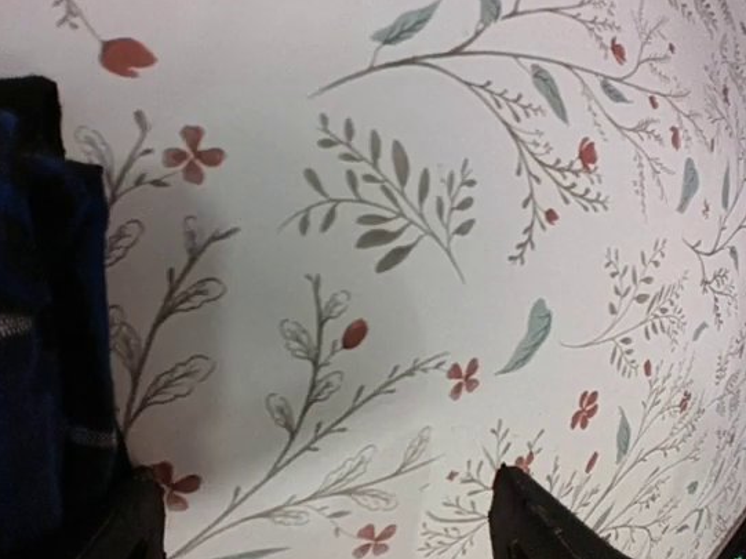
- teleop check: sideways distance from claw to the plaid located at (x=0, y=383)? Tell me briefly.
- Looks like 5.1 cm to the left.
